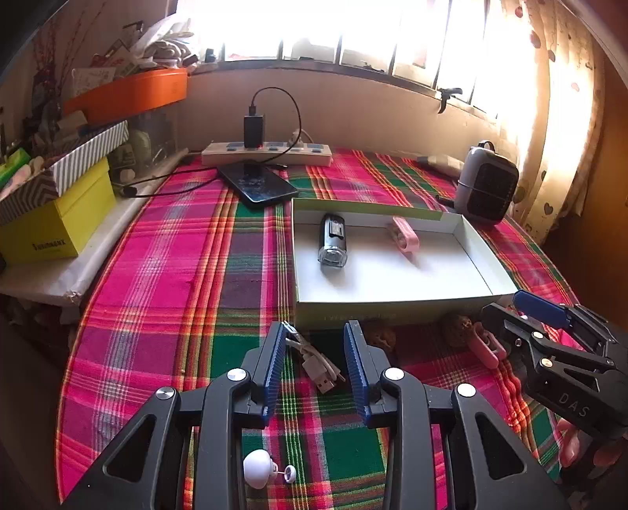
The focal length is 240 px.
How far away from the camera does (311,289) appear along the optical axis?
218 mm

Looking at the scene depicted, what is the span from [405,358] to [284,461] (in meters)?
0.12

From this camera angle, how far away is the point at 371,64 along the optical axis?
0.45 meters

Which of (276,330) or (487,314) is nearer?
(276,330)

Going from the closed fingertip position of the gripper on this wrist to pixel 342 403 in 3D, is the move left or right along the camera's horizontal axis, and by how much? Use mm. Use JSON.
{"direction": "right", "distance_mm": 20}

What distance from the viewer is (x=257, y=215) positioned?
0.970 feet

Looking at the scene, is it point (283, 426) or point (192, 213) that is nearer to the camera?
point (283, 426)

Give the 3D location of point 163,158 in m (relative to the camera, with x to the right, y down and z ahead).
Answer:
(-0.338, -0.245, 0.430)

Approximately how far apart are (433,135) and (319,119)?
0.33m

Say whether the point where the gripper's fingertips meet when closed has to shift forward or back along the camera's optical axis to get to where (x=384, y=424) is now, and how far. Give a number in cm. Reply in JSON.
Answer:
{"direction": "back", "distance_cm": 6.6}

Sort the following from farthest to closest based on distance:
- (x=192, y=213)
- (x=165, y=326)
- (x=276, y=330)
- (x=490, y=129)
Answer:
(x=490, y=129) → (x=192, y=213) → (x=165, y=326) → (x=276, y=330)

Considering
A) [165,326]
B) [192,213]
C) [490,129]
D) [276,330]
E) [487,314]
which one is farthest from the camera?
[490,129]

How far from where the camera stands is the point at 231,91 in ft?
1.45

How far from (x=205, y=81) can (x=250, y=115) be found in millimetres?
201

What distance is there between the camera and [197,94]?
1.388 ft

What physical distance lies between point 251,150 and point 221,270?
0.982 ft

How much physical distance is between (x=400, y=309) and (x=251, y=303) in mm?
123

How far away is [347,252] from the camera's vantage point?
261 millimetres

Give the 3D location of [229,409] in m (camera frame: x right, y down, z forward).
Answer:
(-0.025, 0.043, 0.060)

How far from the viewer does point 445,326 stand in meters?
0.19

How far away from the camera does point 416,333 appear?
195 mm

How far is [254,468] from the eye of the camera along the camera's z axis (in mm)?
95

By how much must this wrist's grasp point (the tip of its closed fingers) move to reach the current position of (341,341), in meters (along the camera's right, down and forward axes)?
(0.022, 0.024, 0.054)

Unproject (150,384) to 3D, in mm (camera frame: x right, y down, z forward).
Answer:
(-122, 88, 135)

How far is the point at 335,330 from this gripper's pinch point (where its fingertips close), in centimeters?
6.5

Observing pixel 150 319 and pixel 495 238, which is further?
pixel 495 238

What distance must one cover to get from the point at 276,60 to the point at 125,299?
574 millimetres
